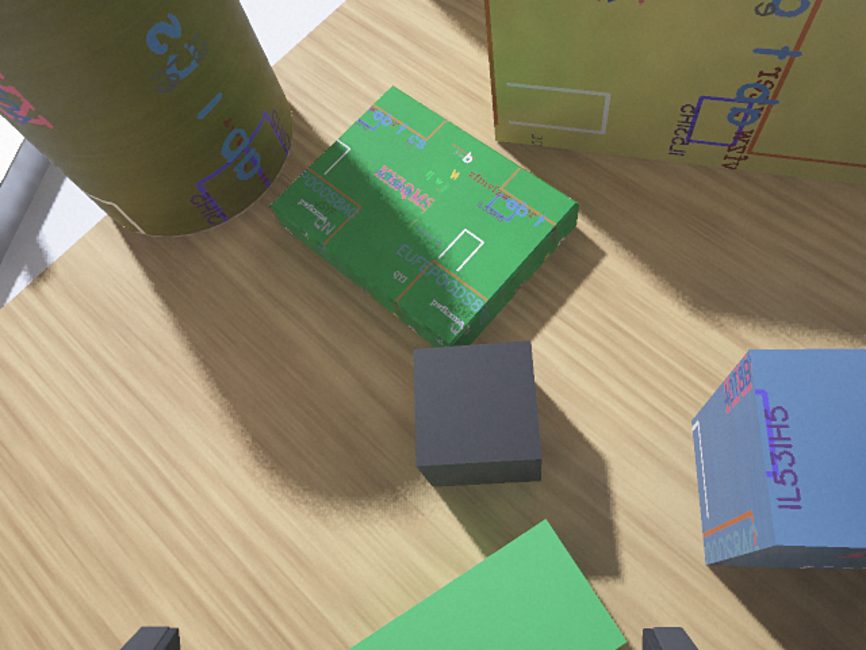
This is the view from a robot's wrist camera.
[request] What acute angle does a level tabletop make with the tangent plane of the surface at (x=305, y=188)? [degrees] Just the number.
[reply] 0
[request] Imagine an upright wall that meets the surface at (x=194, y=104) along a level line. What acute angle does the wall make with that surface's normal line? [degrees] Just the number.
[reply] 90
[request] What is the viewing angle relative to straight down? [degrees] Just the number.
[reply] 24
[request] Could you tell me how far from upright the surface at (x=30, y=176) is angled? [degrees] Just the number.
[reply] 0
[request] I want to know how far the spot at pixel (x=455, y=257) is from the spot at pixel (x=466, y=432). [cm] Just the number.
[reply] 5.7
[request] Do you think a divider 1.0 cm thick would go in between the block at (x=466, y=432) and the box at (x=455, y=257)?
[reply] No.
